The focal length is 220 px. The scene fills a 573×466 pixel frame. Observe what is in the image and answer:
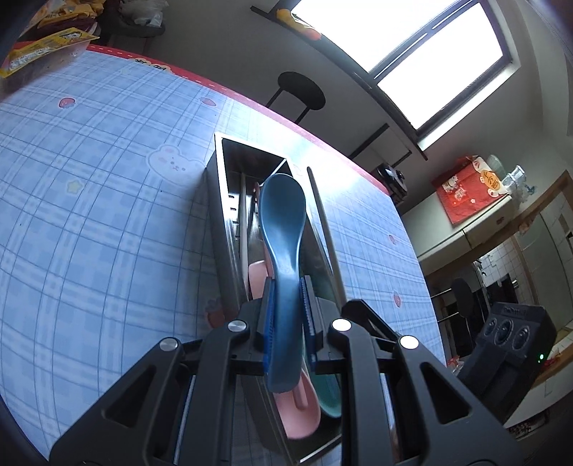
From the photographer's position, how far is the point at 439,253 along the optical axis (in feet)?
4.76

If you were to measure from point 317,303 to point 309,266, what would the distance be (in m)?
0.11

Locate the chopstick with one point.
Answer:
[327, 229]

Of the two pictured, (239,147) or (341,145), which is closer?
(239,147)

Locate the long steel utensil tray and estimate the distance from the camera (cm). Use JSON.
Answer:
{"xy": [217, 230], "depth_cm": 16.7}

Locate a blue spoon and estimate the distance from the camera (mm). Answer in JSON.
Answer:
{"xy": [282, 223], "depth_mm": 149}

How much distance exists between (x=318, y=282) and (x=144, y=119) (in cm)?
26.4

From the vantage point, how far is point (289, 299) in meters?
0.11

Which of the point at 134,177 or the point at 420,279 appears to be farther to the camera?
the point at 420,279

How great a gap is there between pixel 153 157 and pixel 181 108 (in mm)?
117

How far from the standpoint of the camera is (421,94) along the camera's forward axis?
3.691 ft

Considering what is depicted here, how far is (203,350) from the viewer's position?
0.06 m

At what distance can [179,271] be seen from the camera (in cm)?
14.9

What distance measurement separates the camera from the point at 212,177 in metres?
0.20

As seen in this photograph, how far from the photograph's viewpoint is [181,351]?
0.206ft

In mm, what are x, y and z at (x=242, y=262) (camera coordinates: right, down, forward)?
(-37, 28, 185)

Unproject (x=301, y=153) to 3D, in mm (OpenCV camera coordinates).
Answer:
(26, -138, 382)

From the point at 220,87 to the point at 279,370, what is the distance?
1.465 feet

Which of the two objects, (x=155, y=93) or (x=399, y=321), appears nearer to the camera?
(x=155, y=93)

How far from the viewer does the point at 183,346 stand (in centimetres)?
6.8
